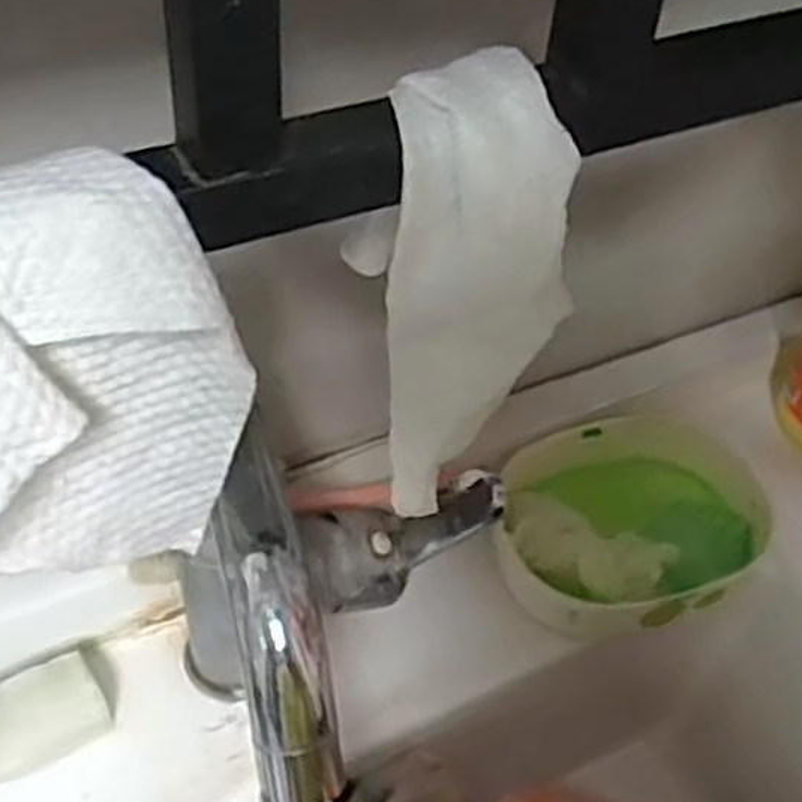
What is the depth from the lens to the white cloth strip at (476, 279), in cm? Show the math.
Edge pixels: (460, 57), (433, 513)
Physical size parallel to the image plane ≈ 11.1 cm
Size in the image = sqrt((460 - 433)^2 + (513 - 57)^2) = 457 px
Focal length ≈ 1040 px
Depth = focal length * physical size / size in the image = 1040 * 11.1 / 457 = 25.3 cm
